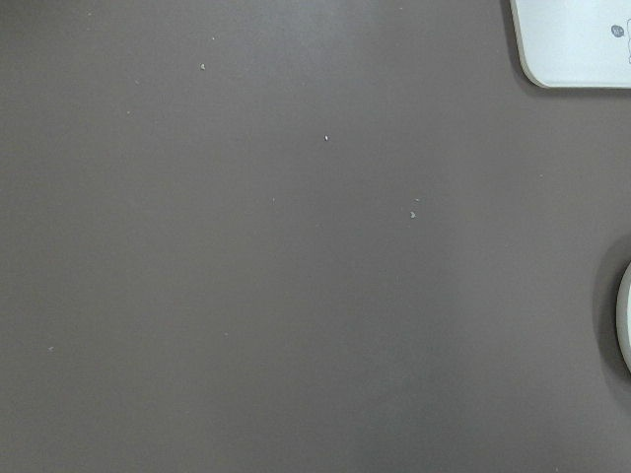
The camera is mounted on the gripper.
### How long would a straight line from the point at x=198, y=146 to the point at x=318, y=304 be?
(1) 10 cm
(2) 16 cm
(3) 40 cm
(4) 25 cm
2

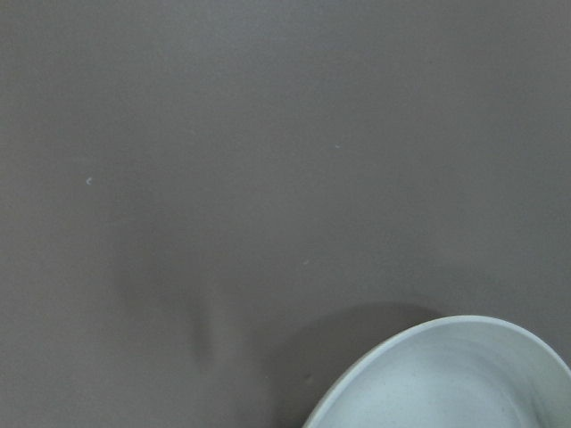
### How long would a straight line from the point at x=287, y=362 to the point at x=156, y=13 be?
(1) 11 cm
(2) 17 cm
2

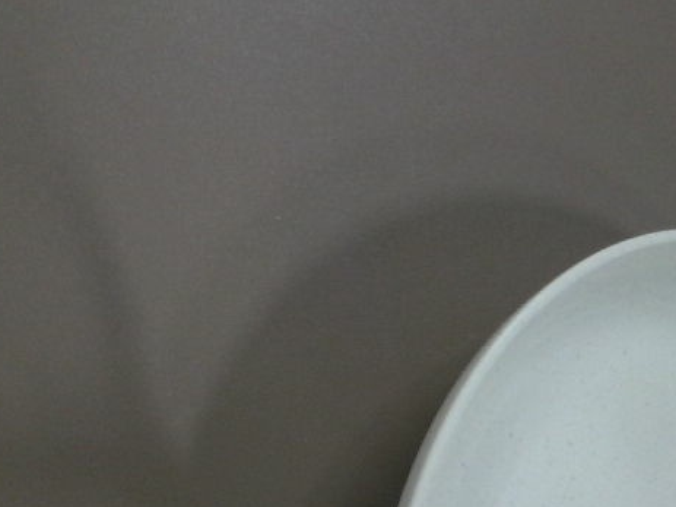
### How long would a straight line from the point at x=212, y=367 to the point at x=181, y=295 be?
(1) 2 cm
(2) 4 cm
1

